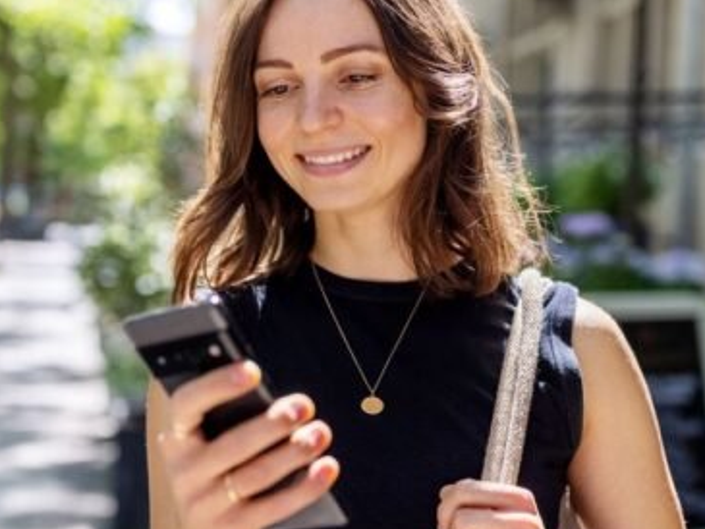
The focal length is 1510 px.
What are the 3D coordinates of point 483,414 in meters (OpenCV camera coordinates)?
(0.15, 0.17, 1.69)

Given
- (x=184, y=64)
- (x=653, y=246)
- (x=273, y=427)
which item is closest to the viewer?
(x=273, y=427)

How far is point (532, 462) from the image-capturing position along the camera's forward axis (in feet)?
5.46

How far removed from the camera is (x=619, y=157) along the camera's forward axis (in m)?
10.8

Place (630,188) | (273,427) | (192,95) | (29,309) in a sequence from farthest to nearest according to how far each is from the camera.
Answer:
(29,309) → (192,95) → (630,188) → (273,427)

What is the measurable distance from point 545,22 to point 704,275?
7910mm

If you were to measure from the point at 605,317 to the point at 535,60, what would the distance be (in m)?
14.2

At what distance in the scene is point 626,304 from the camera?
555 centimetres

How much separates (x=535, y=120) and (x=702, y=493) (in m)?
5.85

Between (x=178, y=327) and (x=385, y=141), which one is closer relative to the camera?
(x=178, y=327)

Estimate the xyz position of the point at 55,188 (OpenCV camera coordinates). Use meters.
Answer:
(-12.25, -3.14, 61.97)

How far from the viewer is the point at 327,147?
170cm

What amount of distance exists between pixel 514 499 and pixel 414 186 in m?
0.44

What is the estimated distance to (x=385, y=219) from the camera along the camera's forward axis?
180 cm

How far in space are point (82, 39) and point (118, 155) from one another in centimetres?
1961

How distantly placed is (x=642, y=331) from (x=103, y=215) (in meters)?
4.51

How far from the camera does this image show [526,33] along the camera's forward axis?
1564cm

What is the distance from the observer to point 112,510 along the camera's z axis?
754 cm

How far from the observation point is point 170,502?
161 centimetres

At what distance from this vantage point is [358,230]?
1.80 metres

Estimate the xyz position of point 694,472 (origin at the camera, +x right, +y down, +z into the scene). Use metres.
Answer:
(1.22, 0.74, 5.43)

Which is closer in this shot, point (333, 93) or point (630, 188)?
point (333, 93)
